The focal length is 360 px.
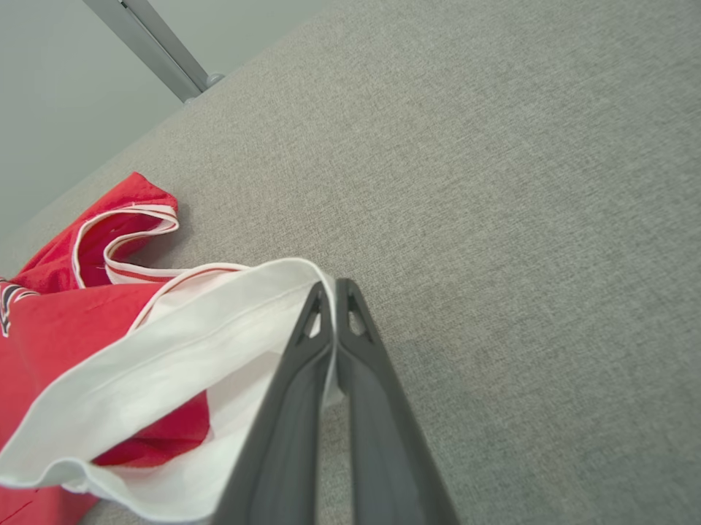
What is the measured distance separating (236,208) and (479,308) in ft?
0.493

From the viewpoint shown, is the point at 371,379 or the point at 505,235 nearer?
the point at 371,379

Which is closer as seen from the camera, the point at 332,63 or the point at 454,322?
the point at 454,322

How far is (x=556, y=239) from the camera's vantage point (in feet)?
0.487

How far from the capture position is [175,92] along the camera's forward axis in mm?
586

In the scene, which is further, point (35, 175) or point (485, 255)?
point (35, 175)

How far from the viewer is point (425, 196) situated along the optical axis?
0.576 feet

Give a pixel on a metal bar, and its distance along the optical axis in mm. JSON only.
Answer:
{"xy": [161, 52], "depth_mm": 532}

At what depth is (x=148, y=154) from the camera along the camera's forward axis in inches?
12.14

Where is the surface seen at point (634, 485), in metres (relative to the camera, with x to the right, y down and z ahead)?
(0.084, 0.066, 0.109)

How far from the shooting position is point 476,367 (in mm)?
138

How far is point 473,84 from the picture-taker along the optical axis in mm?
197

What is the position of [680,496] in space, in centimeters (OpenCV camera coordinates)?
(9.4, 6.7, 10.4)

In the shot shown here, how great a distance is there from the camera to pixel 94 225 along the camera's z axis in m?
0.198

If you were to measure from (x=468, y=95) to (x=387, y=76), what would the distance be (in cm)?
5.6

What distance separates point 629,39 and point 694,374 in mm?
156

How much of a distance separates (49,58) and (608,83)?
0.680 meters

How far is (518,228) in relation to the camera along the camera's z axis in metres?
0.155
